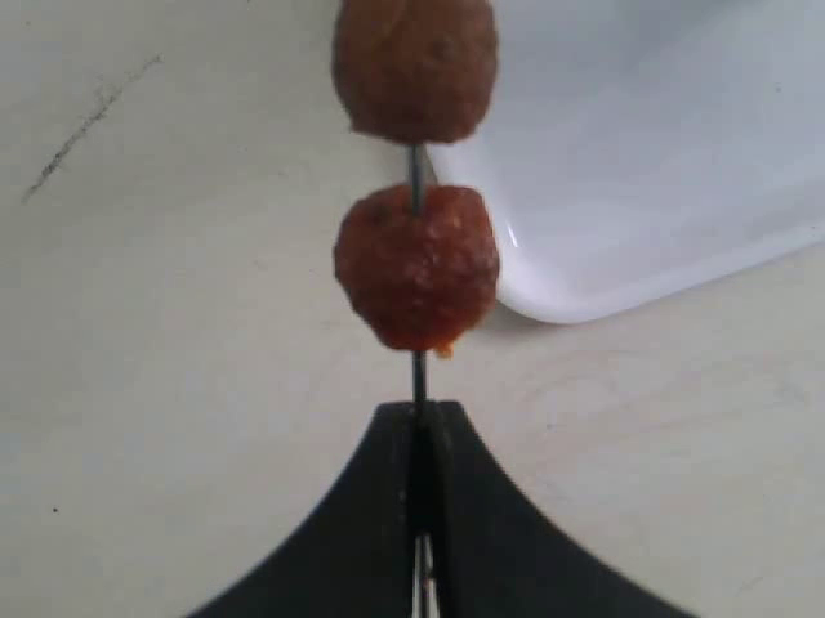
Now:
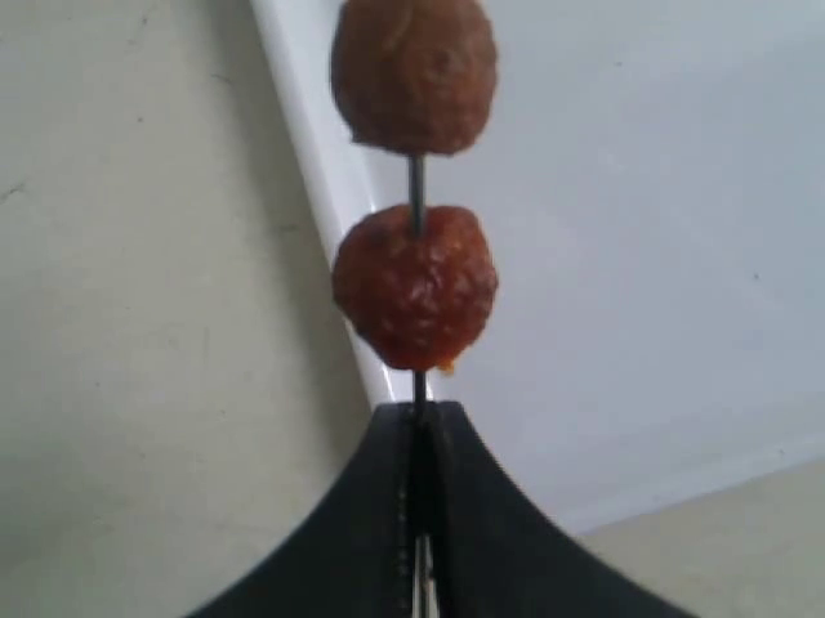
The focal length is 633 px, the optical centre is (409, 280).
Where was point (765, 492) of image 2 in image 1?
[802, 277]
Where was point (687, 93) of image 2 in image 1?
out of view
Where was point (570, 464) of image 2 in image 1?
[622, 257]
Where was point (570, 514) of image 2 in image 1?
[625, 293]
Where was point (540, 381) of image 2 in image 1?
[592, 190]
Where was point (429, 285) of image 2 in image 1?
moved
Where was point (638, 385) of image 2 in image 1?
[679, 188]
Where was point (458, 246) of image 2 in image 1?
moved
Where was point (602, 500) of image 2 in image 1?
[653, 281]
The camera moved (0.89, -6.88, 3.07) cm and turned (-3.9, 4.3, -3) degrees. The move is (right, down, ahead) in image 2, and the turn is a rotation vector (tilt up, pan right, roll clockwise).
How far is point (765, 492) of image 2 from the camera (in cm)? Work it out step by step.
In image 1: (802, 277)
Lens distortion: small
Corrected for the turn = (802, 277) rotated by (3.9, -4.3, 3) degrees = (740, 253)
Disparity in y = 253 - 492 = -239 px
Pixels from centre = 253 - 280 = -27 px
Depth = (focal length · move down - pixels from centre · move ahead) / disparity = (633 · (-6.88) - (-27) · 3.07) / (-239) = (-4355.04 - (-82.89)) / (-239) = -4272.15 / (-239) = 17.9 cm
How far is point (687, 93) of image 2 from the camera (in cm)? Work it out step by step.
In image 1: out of view, so can't triangulate
Depth ≈ 18.2 cm
